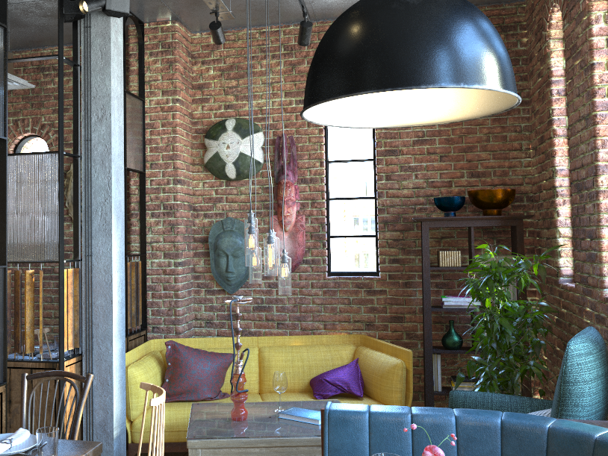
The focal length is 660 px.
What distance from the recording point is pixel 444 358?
207 inches

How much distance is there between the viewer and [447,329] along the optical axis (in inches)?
207

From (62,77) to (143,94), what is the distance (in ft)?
4.55

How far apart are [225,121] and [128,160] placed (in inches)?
36.1

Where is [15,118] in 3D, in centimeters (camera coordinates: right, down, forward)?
(-265, -101, 577)

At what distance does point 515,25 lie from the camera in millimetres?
5208

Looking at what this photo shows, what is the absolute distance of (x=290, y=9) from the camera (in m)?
5.11

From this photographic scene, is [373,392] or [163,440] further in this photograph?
[373,392]

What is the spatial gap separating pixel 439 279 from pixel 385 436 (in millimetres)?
2641

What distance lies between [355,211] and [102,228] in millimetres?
2219

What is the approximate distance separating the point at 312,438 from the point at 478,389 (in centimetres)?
106

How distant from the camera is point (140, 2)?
15.6 feet

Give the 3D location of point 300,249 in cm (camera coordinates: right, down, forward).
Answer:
(-3, 17, 537)

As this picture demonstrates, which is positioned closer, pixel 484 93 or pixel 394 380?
pixel 484 93

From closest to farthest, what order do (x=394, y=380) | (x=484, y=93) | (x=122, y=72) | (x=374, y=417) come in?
(x=484, y=93), (x=374, y=417), (x=122, y=72), (x=394, y=380)

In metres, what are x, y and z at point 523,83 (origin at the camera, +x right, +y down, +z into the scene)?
(1.66, -1.10, 5.20)

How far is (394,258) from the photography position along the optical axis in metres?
5.31

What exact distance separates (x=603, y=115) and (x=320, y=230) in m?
2.37

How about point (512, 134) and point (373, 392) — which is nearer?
point (373, 392)

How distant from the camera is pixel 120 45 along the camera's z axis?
4.20 metres

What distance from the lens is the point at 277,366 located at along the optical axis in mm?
5029

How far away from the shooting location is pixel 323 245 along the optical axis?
5.39 metres

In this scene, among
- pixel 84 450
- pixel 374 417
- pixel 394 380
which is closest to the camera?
pixel 84 450
